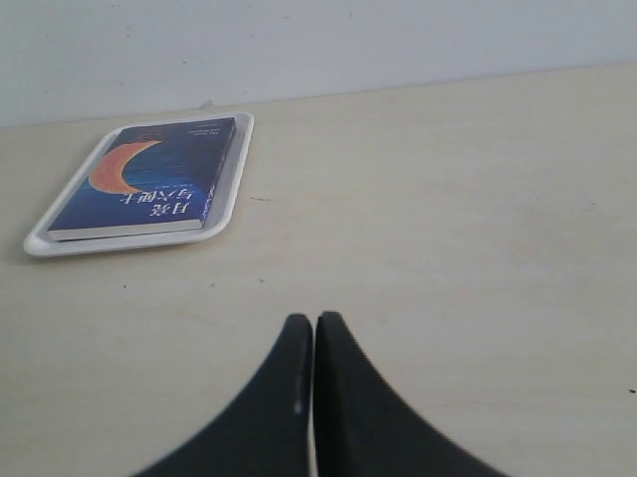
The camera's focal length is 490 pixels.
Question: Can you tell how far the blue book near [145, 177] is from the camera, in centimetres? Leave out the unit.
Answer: 52.1

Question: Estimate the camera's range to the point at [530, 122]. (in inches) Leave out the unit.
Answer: 21.0

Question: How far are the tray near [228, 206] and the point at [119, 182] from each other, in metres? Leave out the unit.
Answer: 0.140

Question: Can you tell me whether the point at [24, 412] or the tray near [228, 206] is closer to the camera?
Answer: point at [24, 412]

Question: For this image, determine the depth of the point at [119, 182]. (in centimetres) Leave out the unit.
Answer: 52.1

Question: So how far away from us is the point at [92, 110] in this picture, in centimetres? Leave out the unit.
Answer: 70.8

